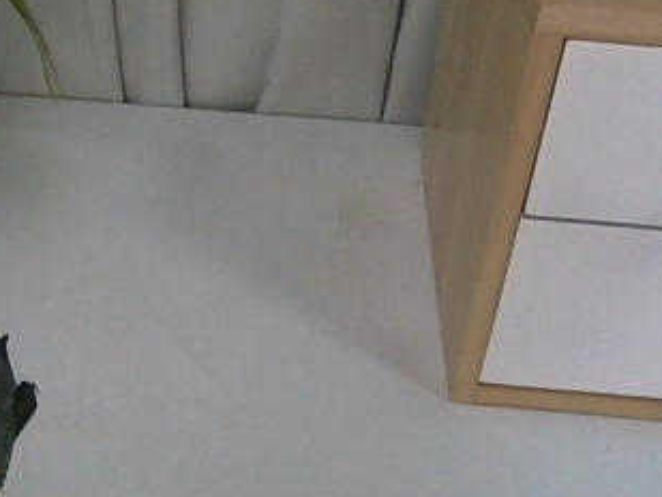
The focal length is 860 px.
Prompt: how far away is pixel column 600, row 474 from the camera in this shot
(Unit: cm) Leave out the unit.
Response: 41.1

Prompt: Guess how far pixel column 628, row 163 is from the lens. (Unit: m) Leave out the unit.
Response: 0.350

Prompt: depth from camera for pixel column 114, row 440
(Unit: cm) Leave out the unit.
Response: 40.5

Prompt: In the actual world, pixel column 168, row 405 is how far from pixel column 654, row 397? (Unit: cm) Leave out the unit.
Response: 24.0

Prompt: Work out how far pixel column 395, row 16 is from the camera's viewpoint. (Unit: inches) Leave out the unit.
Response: 24.2

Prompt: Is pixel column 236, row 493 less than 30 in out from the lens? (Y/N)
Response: Y.

